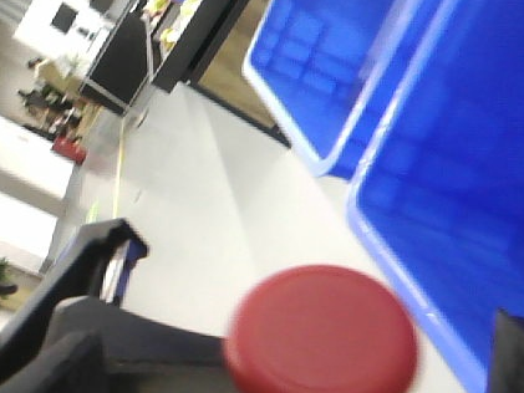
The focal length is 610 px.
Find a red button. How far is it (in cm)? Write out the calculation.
Position in the image: (320, 343)
Edge pixels: (224, 349), (417, 349)
Apparent size = 417 - 224 = 193 px
Physical size ≈ 3.7 cm
Depth = focal length · physical size / apparent size = 610 · 3.7 / 193 = 11.7 cm
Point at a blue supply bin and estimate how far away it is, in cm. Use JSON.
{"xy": [510, 190], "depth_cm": 45.4}
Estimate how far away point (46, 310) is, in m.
0.221
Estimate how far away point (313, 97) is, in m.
0.806
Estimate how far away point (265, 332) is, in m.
0.120
